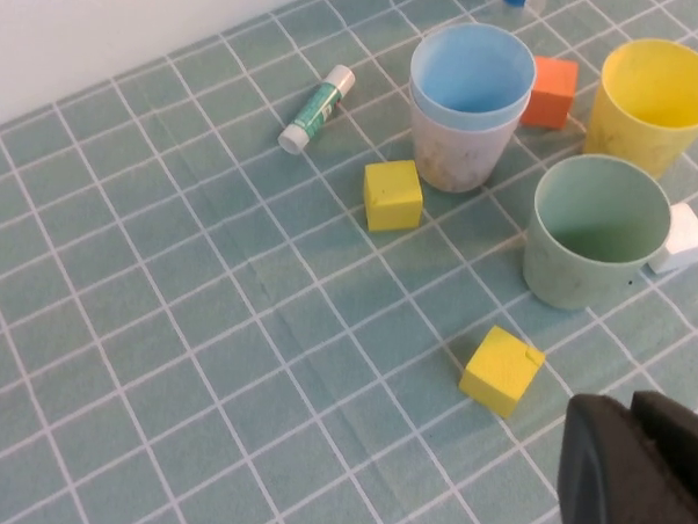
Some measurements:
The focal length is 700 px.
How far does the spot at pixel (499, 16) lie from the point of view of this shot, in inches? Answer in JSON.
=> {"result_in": 23.8}
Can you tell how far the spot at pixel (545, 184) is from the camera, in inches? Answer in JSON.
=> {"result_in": 16.8}
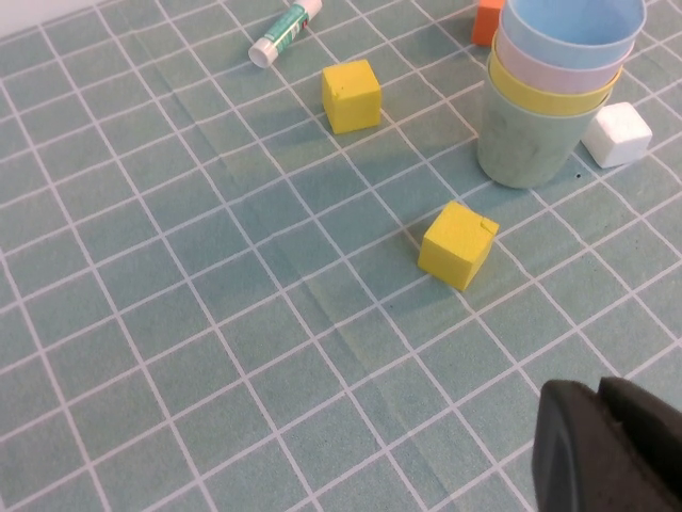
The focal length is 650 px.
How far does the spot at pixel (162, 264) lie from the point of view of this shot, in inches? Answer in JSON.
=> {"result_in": 16.8}
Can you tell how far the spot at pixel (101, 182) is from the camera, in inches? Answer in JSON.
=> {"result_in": 18.1}
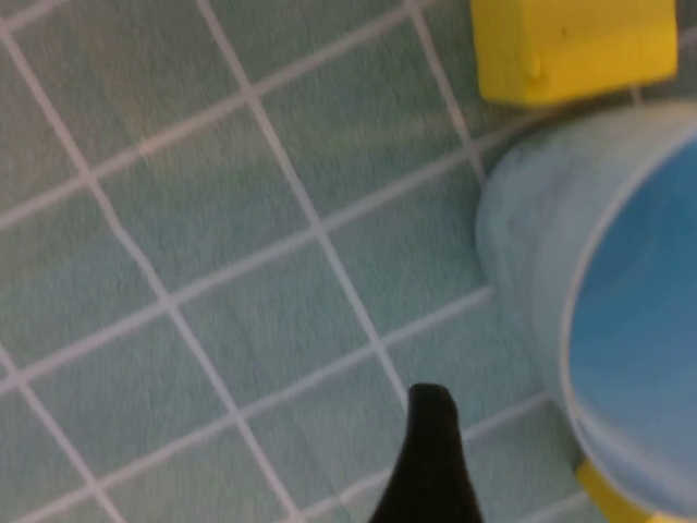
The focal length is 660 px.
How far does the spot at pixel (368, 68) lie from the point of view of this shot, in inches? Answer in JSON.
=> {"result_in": 7.2}
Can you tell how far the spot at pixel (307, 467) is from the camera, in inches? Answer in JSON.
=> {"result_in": 8.3}
